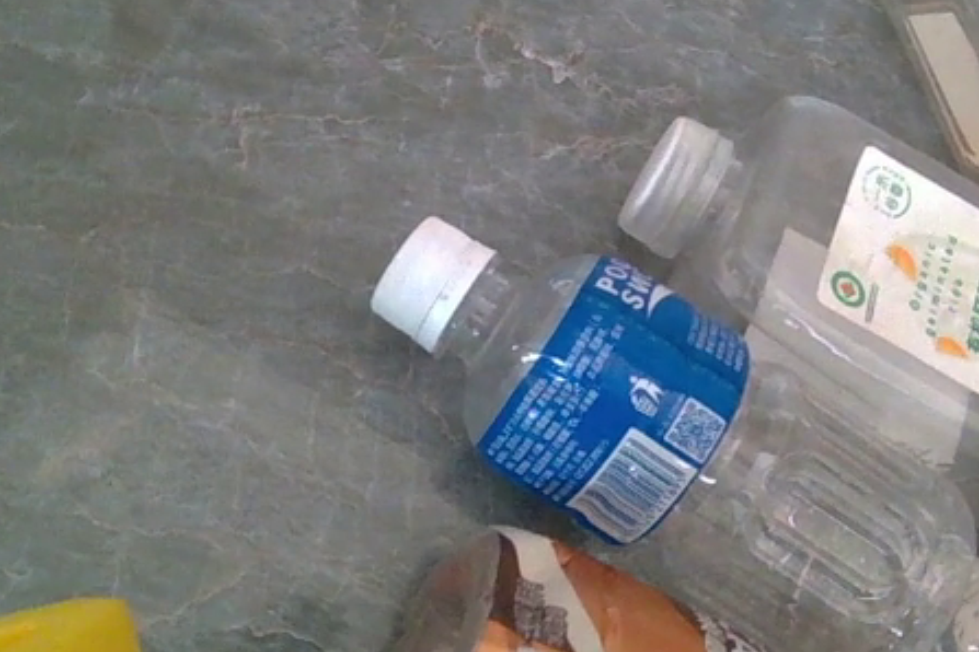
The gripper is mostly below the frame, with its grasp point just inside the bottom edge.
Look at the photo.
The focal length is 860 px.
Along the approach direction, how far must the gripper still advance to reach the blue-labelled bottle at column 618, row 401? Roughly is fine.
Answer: 4 in.
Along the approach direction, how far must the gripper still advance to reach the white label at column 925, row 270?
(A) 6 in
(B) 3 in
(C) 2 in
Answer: (A) 6 in
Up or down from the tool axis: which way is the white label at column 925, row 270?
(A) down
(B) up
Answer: (A) down
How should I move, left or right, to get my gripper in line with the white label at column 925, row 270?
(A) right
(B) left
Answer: (A) right
